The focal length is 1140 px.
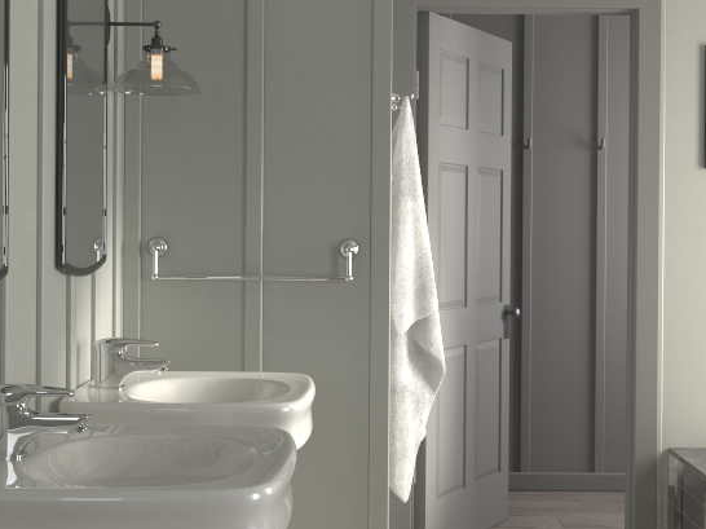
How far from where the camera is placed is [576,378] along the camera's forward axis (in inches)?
221

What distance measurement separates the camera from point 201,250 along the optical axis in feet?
10.7

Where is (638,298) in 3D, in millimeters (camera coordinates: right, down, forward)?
(1066, 125, 4262)

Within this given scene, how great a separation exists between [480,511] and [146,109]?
2.41 meters

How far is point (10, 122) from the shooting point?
7.08ft

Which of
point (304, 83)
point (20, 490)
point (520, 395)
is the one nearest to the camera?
point (20, 490)

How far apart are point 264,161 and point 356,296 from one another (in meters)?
0.47

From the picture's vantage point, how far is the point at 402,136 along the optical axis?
11.1ft

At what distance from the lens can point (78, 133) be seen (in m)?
2.65

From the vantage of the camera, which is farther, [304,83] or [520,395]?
[520,395]

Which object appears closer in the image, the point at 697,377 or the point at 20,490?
the point at 20,490

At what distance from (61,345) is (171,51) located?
3.40ft

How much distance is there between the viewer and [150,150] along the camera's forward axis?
3.26 m

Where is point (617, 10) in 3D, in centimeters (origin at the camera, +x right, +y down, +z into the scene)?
(100, -95, 426)

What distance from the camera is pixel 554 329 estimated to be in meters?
5.60

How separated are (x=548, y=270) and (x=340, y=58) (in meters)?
2.62

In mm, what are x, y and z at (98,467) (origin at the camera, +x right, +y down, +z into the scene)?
(-460, 367, 2087)

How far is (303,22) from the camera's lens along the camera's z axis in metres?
3.24

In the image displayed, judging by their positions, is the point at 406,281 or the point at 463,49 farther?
the point at 463,49

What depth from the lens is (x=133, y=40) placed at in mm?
3235

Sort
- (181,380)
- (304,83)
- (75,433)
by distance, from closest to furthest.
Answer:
(75,433), (181,380), (304,83)

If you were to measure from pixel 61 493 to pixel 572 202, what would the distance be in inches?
167

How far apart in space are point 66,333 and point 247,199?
2.58 ft
